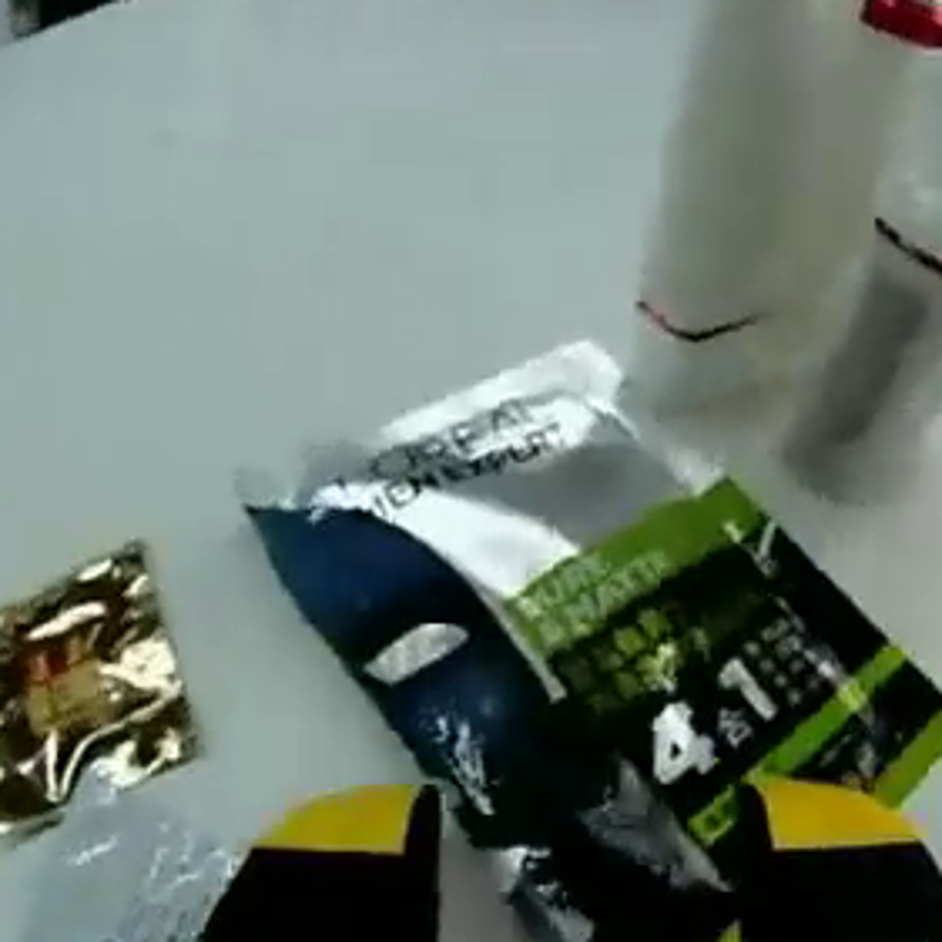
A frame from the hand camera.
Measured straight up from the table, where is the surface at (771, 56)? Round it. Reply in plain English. It's 11 centimetres up.
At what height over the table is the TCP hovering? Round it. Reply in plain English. The drop is 2 centimetres.
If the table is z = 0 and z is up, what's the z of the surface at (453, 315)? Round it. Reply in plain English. It's 0 centimetres up.
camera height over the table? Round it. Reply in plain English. It's 15 centimetres up.
